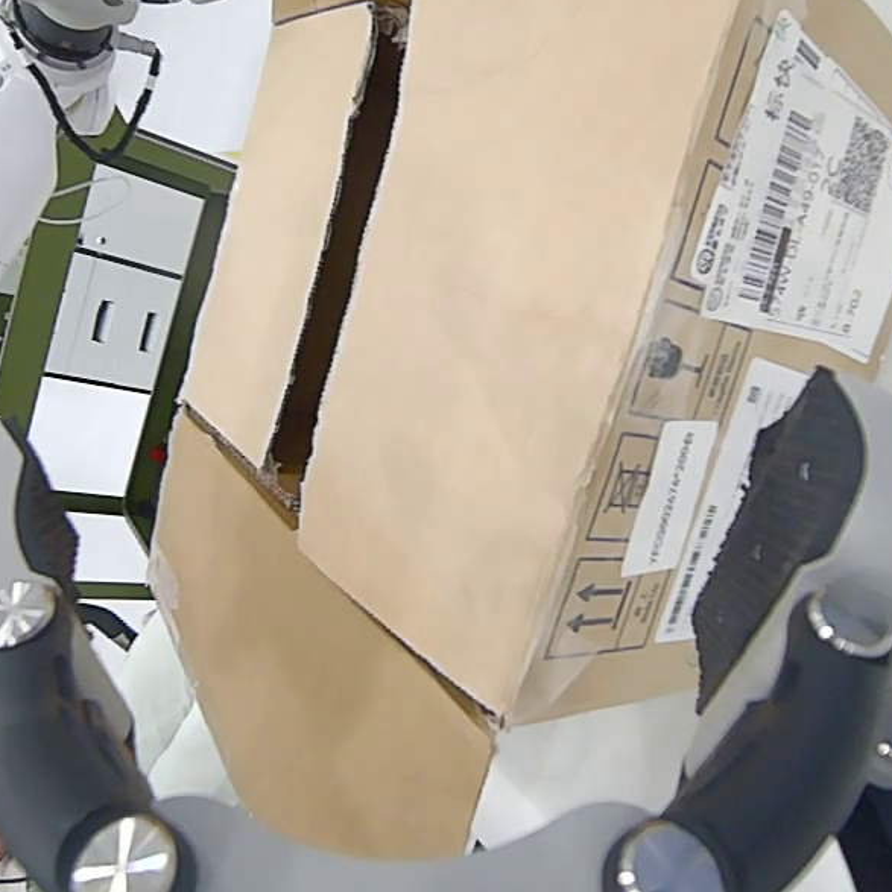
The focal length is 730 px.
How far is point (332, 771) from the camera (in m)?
0.262
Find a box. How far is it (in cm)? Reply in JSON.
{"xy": [590, 158], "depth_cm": 20.6}
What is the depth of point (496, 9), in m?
0.243
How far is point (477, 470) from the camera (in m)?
0.224
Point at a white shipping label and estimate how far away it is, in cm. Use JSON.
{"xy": [819, 204], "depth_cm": 21.8}
